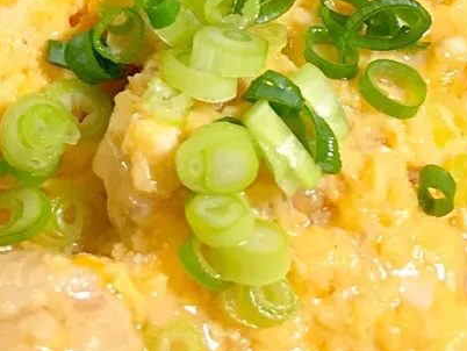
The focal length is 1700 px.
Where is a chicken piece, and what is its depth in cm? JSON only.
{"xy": [8, 332], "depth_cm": 21.7}
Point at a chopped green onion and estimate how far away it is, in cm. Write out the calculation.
Location: (281, 149)
Edges: (252, 107), (307, 188)
Apparent size = sqrt((307 - 252)^2 + (188 - 107)^2) = 98 px
True size ≈ 1.3 cm
Depth = focal length * true size / apparent size = 1700 * 1.3 / 98 = 22.6 cm
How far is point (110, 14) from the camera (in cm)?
25.2
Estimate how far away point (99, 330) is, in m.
0.220
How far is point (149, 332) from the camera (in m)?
0.228
